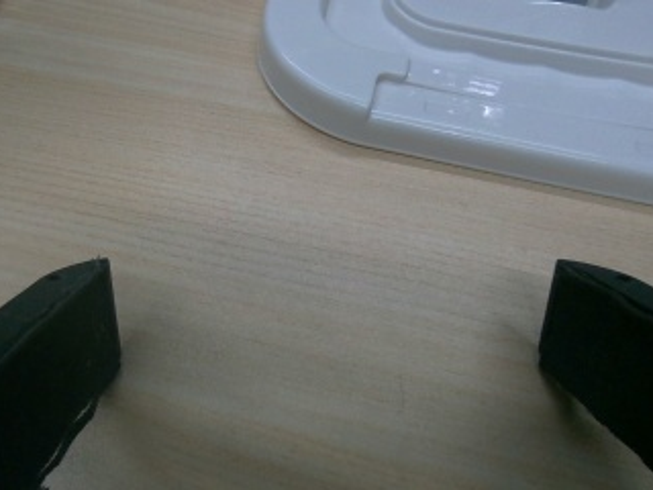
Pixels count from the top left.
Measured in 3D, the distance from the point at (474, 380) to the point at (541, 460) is 2 cm.
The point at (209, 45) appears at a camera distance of 14 cm.
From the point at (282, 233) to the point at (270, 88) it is 5 cm.
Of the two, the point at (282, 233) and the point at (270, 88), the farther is the point at (270, 88).
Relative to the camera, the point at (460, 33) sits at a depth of 13 cm.
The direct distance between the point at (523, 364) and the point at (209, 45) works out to 13 cm.
